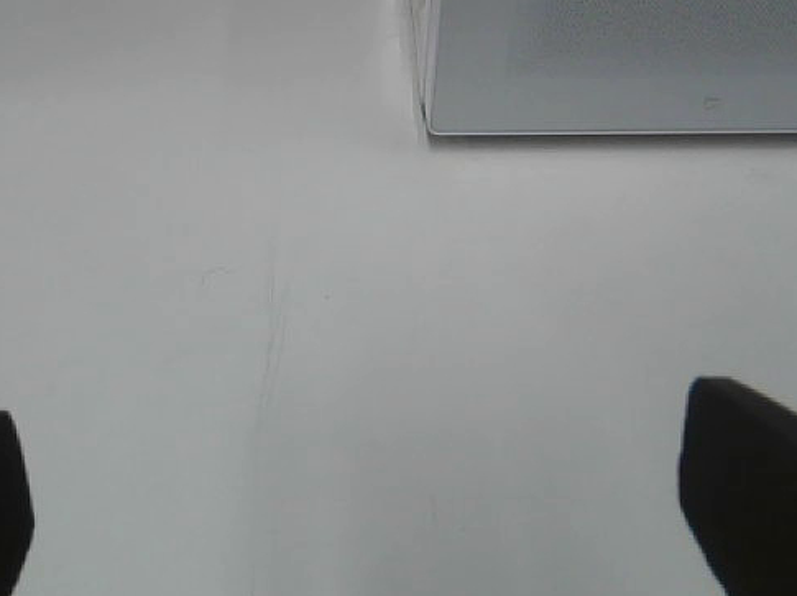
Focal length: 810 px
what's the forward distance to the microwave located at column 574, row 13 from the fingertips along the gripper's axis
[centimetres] 37.6 cm
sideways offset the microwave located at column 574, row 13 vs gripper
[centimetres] 12.8 cm right
